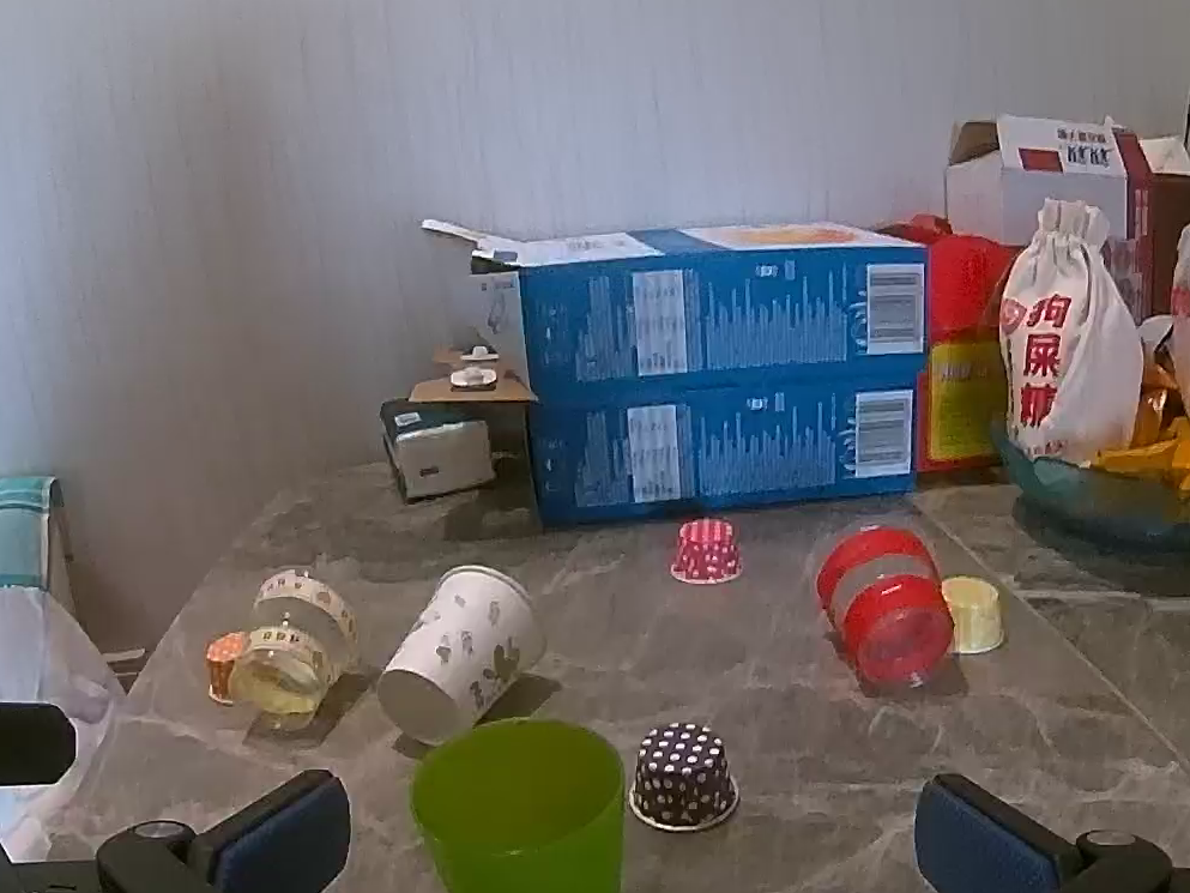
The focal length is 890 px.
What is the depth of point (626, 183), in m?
0.821
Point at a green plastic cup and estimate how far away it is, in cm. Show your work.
Position in the image: (521, 804)
Edges: (430, 851), (621, 851)
Size in pixels = 621 - 430 = 191 px
Real size ≈ 6.1 cm
Depth = focal length * real size / size in pixels = 890 * 6.1 / 191 = 28.4 cm
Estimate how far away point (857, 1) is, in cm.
76.2
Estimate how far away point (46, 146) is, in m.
0.706
